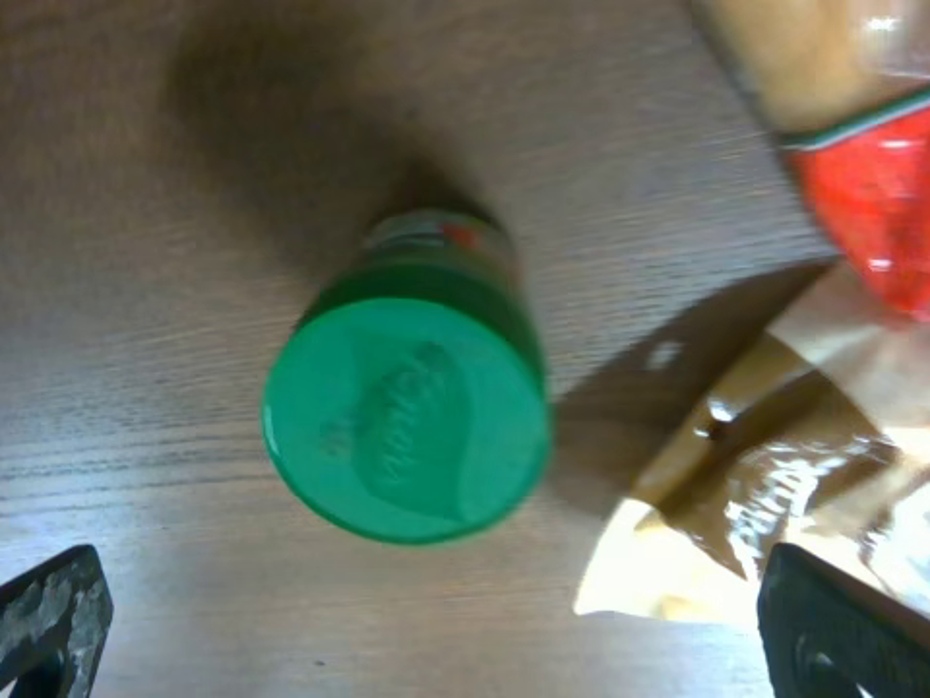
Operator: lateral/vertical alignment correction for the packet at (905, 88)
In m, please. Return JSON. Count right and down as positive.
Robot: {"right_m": 0.108, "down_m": -0.066}
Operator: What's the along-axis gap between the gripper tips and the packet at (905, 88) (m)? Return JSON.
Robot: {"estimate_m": 0.085}
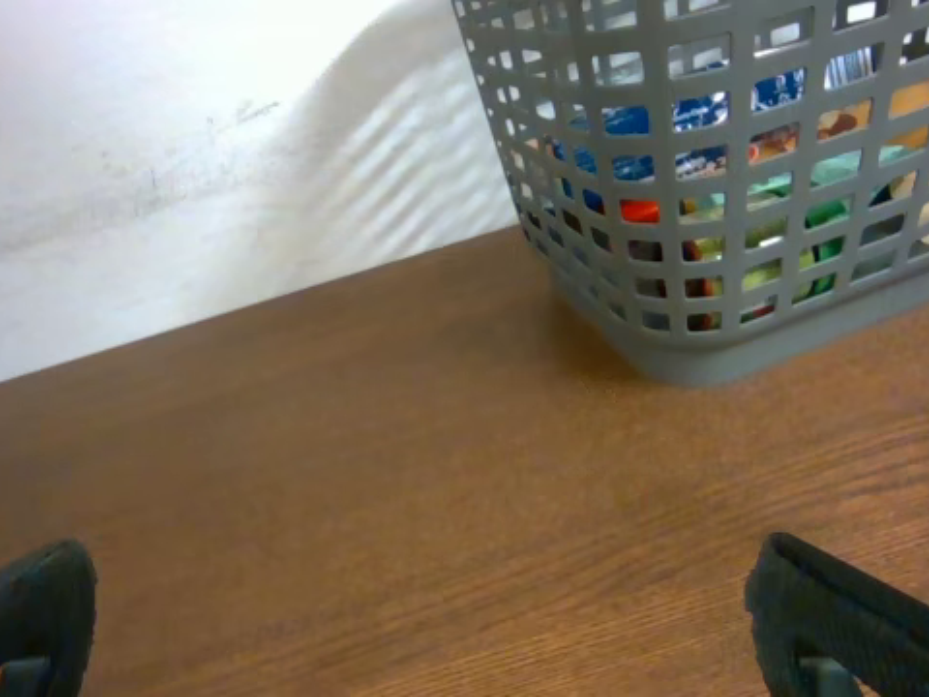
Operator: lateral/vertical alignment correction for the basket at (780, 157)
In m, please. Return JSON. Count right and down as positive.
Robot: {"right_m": 0.149, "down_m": -0.027}
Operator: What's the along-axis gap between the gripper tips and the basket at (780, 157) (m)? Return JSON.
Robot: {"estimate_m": 0.215}
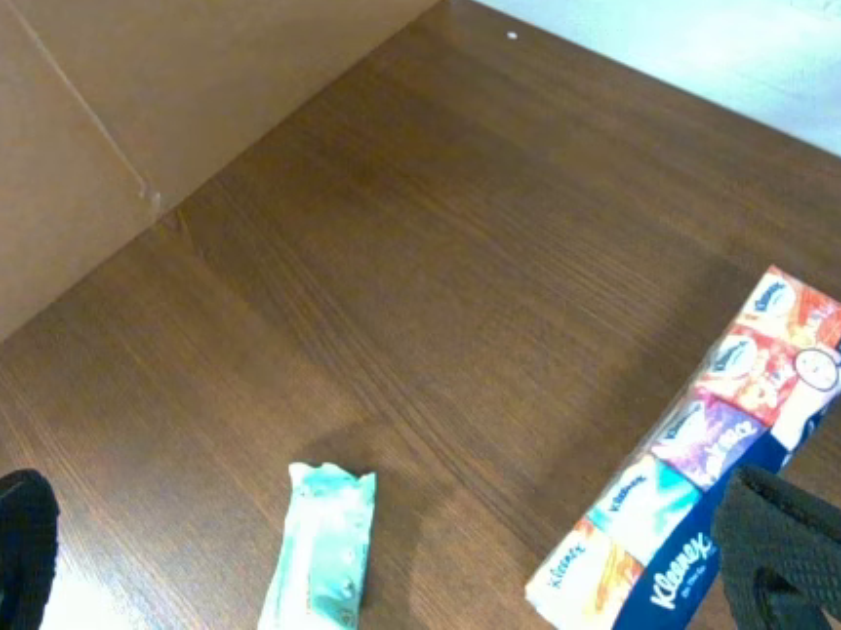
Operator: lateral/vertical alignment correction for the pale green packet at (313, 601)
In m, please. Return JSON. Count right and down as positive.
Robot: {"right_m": -0.056, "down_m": 0.255}
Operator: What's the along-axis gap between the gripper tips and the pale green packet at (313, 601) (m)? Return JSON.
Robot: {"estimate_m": 0.175}
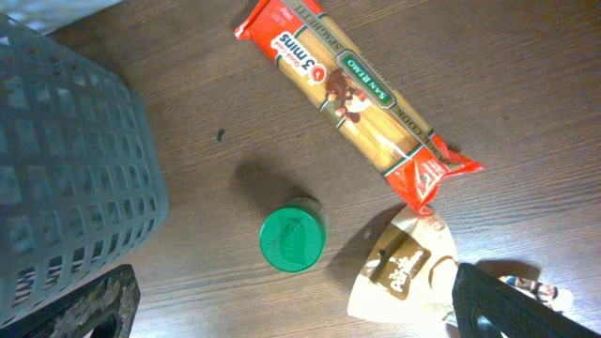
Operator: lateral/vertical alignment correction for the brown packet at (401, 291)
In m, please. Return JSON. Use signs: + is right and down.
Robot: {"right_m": 0.113, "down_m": 0.190}
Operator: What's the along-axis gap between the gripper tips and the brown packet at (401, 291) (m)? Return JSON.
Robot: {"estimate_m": 0.176}
